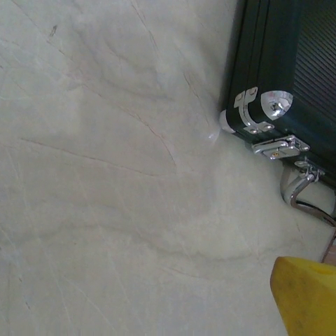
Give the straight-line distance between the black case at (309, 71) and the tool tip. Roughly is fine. My estimate: 21 cm.
